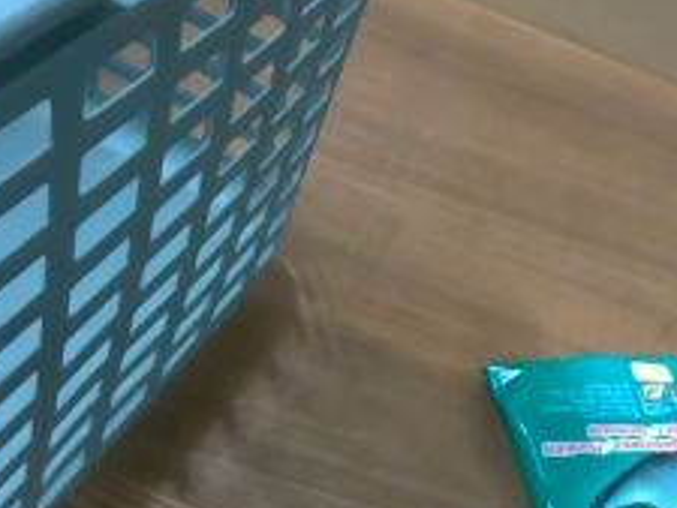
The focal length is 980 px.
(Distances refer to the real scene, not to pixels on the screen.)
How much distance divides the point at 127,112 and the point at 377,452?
0.251 metres

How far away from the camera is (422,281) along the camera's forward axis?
53.7cm

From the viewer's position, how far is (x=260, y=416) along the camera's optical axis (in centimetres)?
45.6

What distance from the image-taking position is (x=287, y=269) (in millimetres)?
527

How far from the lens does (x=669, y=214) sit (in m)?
0.624

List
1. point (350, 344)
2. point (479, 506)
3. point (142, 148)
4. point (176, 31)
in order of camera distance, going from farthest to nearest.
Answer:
point (350, 344), point (479, 506), point (142, 148), point (176, 31)

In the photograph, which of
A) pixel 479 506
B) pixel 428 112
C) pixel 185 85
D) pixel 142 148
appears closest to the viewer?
pixel 142 148

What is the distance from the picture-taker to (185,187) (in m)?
0.326

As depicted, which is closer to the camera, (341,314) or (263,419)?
(263,419)

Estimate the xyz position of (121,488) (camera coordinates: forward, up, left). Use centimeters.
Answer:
(42.0, -9.5, 8.5)

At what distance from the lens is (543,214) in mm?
598

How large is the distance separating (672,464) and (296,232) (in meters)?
0.234

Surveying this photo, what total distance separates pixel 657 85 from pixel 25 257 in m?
0.605

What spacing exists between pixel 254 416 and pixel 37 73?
0.929ft

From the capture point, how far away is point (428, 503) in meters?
0.436

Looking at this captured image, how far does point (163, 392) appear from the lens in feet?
1.509

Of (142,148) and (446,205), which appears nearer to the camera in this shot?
(142,148)

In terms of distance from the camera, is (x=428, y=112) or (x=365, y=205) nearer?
(x=365, y=205)

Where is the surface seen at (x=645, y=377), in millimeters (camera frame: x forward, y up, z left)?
(487, -64, -158)

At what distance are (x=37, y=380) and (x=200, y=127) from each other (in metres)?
0.087

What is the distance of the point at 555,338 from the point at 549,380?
0.054 metres

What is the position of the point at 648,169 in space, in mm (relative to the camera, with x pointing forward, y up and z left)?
(657, 59, -215)

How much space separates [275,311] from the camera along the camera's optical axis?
50.3cm
